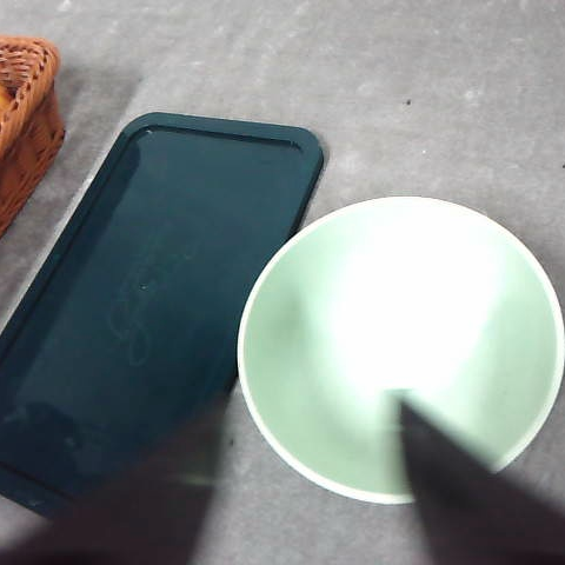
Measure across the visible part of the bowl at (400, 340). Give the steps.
True size ≈ 13.5 cm
Edge pixels: (247, 403), (553, 289)
Size in the image = √((553 − 247)² + (403 − 289)²) = 327 px
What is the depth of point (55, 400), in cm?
31.3
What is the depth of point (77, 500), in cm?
28.0
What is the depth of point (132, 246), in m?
0.351
